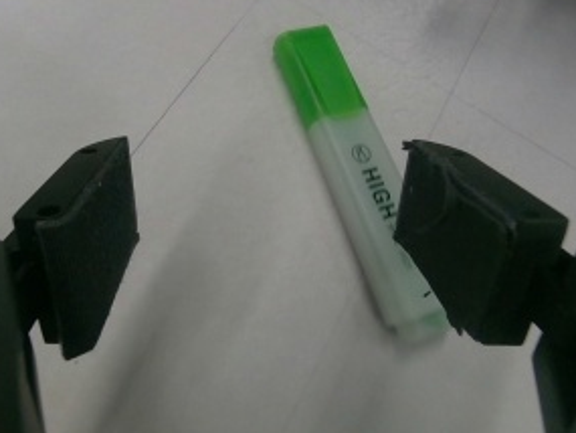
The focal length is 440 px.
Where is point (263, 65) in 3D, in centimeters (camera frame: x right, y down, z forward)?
(-1.0, -6.1, 17.8)

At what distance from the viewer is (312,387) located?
144mm

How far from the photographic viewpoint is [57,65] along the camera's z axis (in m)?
0.15

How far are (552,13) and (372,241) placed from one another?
0.543 feet

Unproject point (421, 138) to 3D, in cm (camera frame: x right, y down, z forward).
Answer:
(5.4, -3.2, 18.5)

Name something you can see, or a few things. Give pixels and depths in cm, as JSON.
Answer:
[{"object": "green cap", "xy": [320, 69], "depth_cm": 16.5}, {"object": "pale barrel", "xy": [376, 211], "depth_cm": 15.3}]

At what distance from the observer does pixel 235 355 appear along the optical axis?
14.1 centimetres

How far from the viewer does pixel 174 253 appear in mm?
146

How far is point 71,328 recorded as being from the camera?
0.08 metres

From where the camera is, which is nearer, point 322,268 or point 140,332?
point 140,332

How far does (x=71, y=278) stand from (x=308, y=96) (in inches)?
4.46

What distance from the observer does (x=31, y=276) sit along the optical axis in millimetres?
73

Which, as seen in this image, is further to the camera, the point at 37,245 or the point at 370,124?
the point at 370,124

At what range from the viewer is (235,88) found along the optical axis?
17.1 cm

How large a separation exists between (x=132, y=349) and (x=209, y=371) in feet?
0.08

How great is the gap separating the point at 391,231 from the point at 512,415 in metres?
0.08

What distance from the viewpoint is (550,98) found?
0.21 meters

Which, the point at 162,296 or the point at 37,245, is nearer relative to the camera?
the point at 37,245
